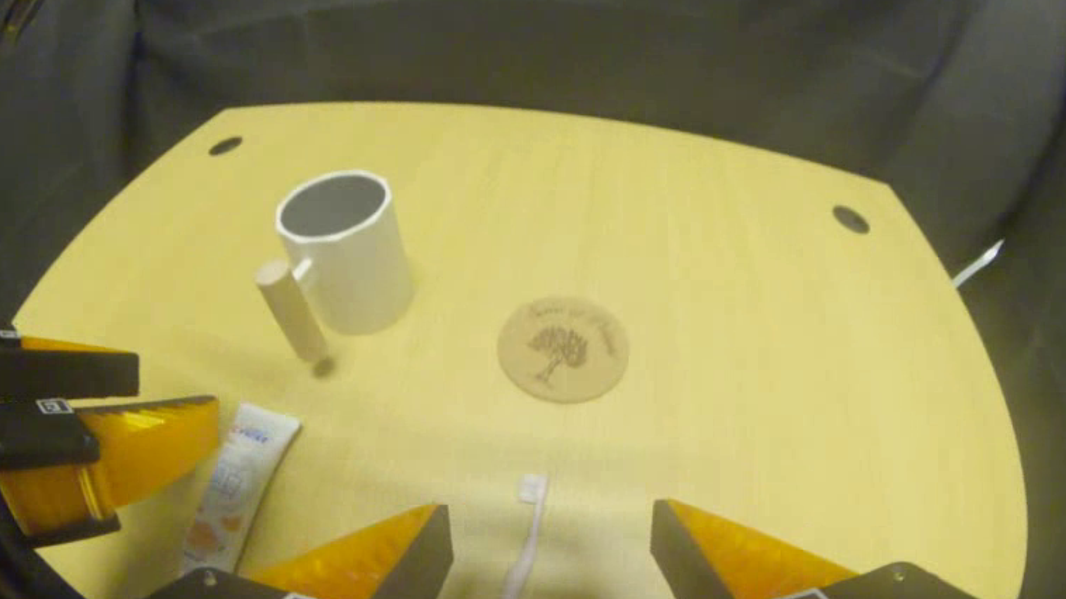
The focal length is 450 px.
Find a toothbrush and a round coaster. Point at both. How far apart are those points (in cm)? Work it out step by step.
Toothbrush: pixel (533, 490), depth ≈ 24.0 cm
Round coaster: pixel (564, 345), depth ≈ 31.5 cm
Gap in the image plane ≈ 9.1 cm
Depth gap = 31.5 - 24.0 = 7.5 cm
Total distance = √(gap in the image plane² + depth gap²) = √(9.1² + 7.5²) = 11.8 cm
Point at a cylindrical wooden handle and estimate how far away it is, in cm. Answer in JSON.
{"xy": [277, 281], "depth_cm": 19.8}
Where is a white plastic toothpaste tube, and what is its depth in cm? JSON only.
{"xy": [258, 436], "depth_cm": 22.7}
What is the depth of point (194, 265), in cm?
34.5
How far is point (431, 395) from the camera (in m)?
0.280
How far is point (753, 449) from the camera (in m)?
0.268
